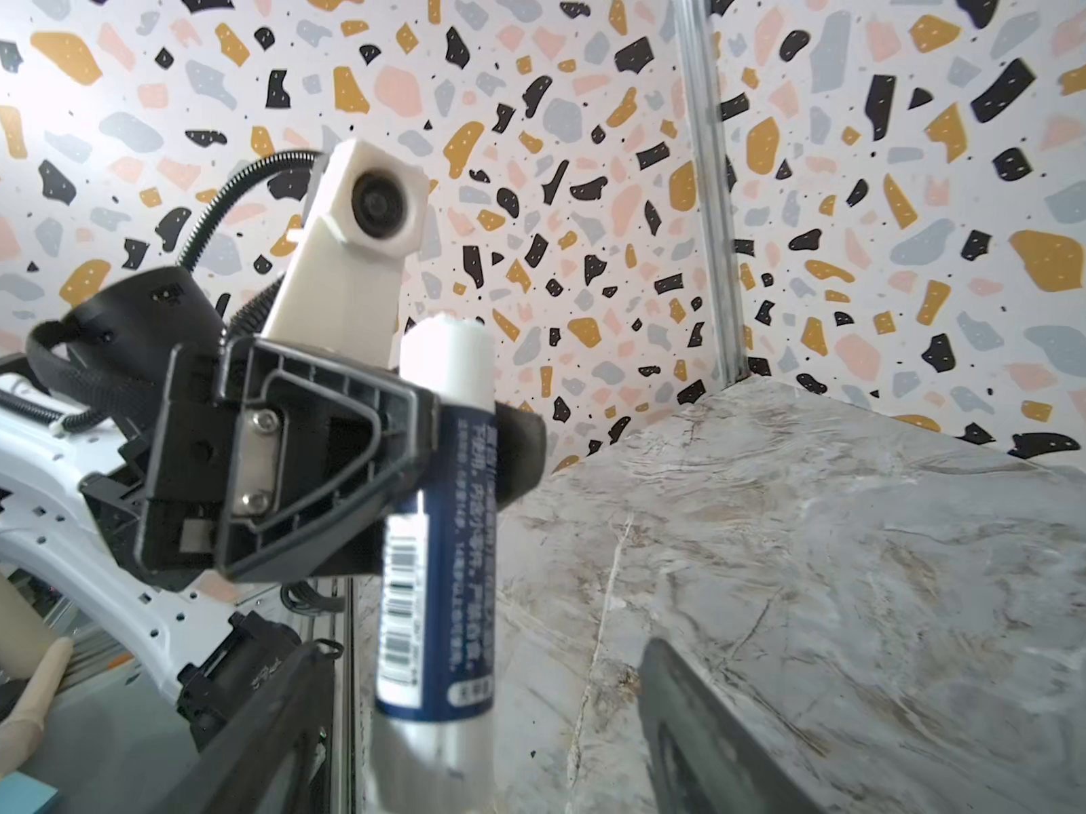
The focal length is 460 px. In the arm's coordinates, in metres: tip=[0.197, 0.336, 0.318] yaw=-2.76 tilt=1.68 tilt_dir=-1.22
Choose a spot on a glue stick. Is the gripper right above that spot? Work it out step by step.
Glue stick: at (434, 564)
Spot straight below the gripper: (478, 664)
Gap right in the picture: about -0.003 m
Gap up in the picture: about 0.004 m
Picture right, in the arm's axes = (cos(yaw), sin(yaw)) = (cos(-2.76), sin(-2.76)) = (-0.928, -0.372)
Picture up, in the arm's axes = (-sin(yaw), cos(yaw)) = (0.372, -0.928)
Move = gap right * picture right + gap up * picture up = -0.003 * (-0.928, -0.372) + 0.004 * (0.372, -0.928) = (0.004, -0.003) m
New position = tip + move = (0.197, 0.336) + (0.004, -0.003) = (0.201, 0.333) m
Distance to move = sqrt(0.004^2 + (-0.003)^2) = 0.005 m
Lined up (within 0.02 m)? 0.005 < 0.02, so yes
